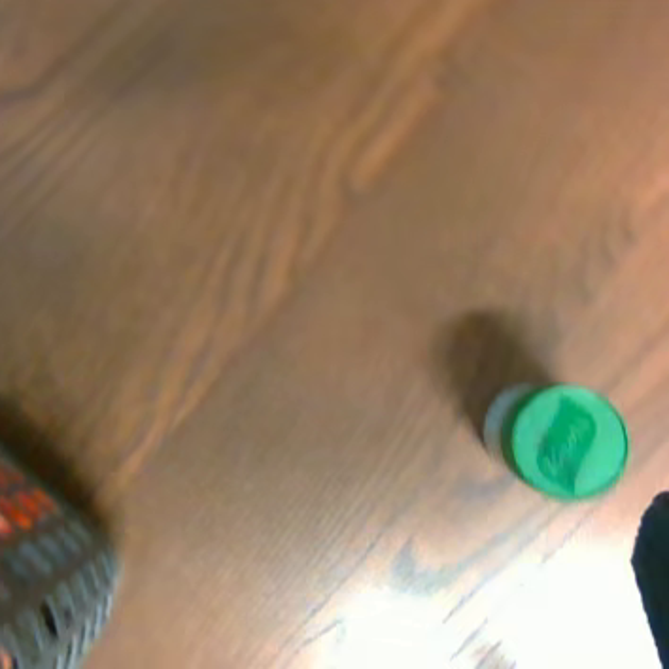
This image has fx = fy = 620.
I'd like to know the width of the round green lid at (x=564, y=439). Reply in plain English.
Probably around 6.6 centimeters.
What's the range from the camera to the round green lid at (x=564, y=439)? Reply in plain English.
Looks like 35.0 centimeters.
